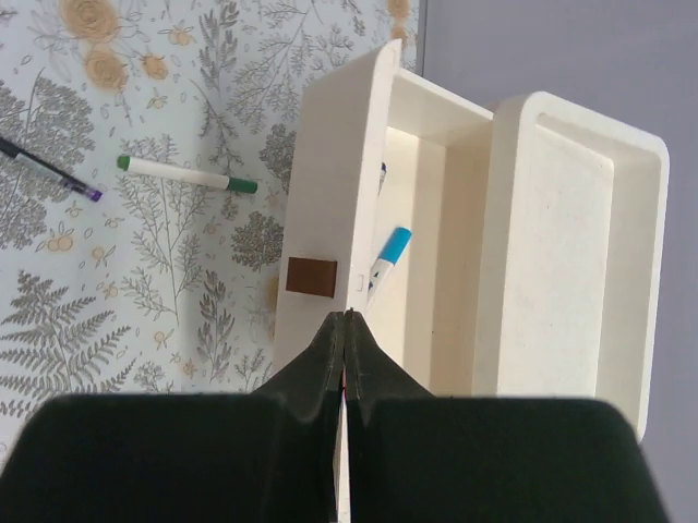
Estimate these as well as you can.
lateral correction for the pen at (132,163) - Left
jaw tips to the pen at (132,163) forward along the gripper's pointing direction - 21 centimetres
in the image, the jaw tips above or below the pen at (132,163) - Below
